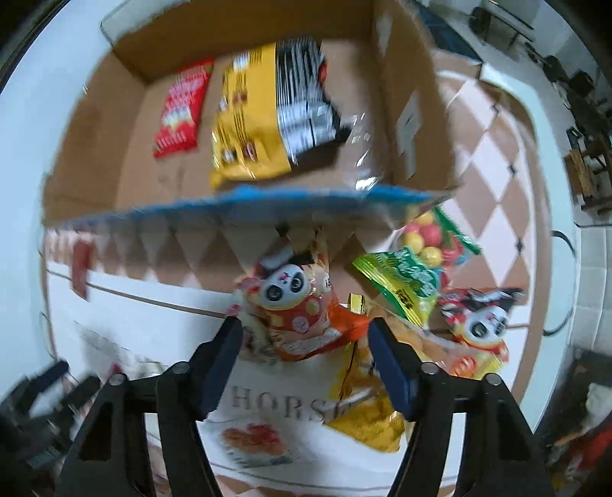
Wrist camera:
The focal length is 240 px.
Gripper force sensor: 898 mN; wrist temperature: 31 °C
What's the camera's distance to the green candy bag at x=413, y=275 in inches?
6.4 in

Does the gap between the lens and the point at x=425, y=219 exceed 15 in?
no

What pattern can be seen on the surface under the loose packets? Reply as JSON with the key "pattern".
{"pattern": "brown and white diamonds"}

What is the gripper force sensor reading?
The gripper force sensor reads 898 mN.

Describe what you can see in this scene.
A black two-fingered gripper reaches over a table where several colourful wrappers and packets are lying. Behind them is an open cardboard box holding a red packet and a yellow packet. The table has a diamond pattern and some printed lettering.

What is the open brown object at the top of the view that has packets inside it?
It is an open cardboard box.

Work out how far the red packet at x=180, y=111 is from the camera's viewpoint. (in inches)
7.7 in

